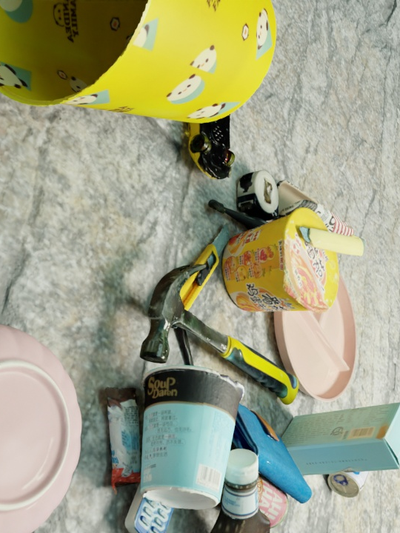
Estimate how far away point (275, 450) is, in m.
0.81
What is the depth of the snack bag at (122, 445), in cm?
69.1
